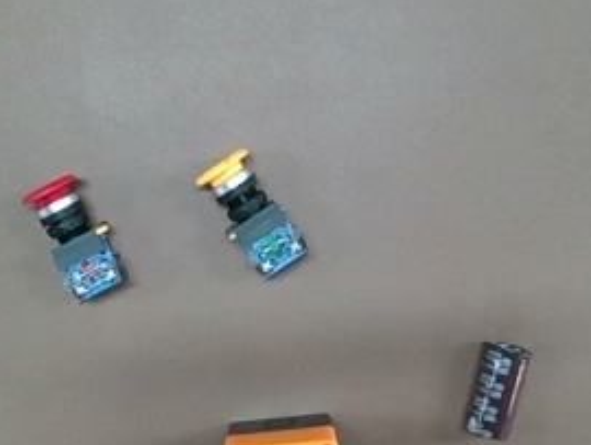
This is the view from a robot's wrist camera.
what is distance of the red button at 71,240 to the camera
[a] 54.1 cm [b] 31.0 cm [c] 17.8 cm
[a] 54.1 cm
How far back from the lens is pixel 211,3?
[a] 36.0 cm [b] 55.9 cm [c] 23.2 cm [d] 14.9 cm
[b] 55.9 cm
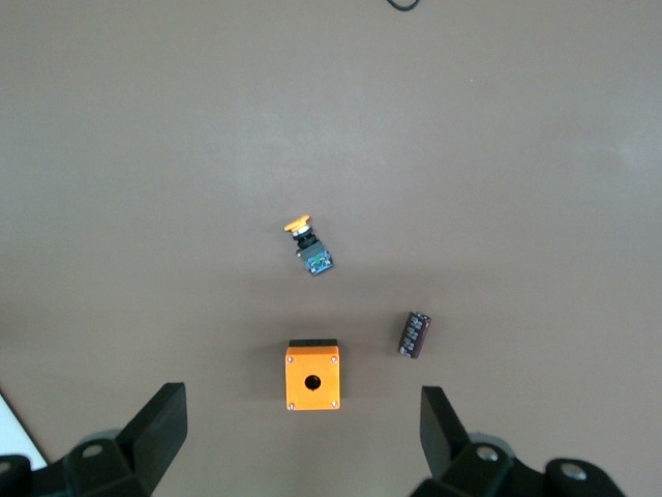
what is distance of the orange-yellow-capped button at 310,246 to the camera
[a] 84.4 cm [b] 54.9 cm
[b] 54.9 cm
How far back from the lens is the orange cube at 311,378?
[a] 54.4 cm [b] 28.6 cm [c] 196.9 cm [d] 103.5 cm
[a] 54.4 cm
